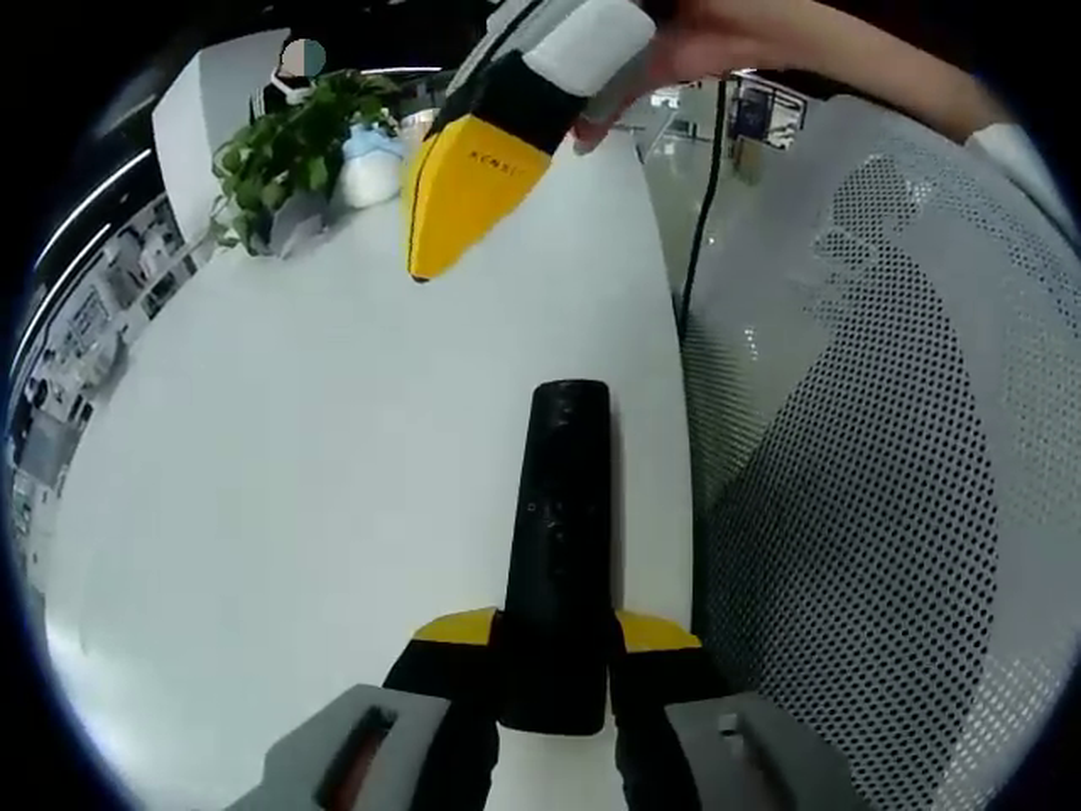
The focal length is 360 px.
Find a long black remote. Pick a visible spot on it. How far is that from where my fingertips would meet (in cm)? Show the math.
Where the fingertips would meet: at (550, 567), depth ≈ 12.4 cm
Long black remote: at (558, 620), depth ≈ 10.0 cm
Forward = object depth - fingertip depth = 10.0 - 12.4 = -2.4 cm
Right of the fingertips ≈ 0.3 cm
Down from the fingertips ≈ 0.9 cm
Distance = √(forward² + right² + down²) = √((-2.4)² + 0.3² + 0.9²) = 2.6 cm
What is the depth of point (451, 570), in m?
0.138
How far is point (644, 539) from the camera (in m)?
0.144
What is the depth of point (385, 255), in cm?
30.8
